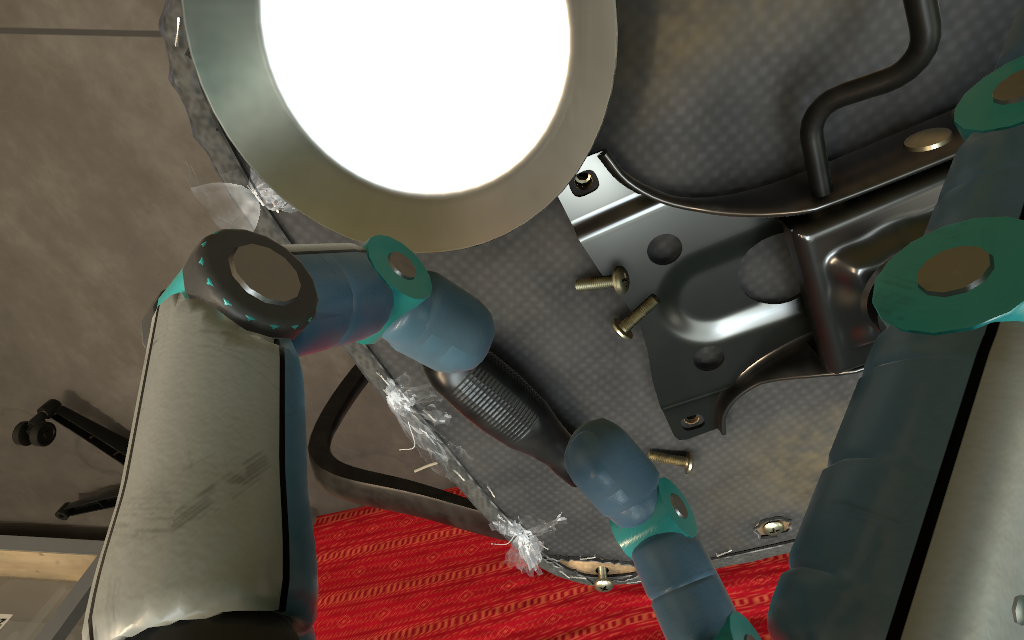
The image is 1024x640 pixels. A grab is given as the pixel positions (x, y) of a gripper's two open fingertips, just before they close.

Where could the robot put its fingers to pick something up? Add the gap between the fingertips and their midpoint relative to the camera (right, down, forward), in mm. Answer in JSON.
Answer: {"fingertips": [[480, 505], [560, 565]], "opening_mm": 79, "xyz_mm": [7, 143, 372]}

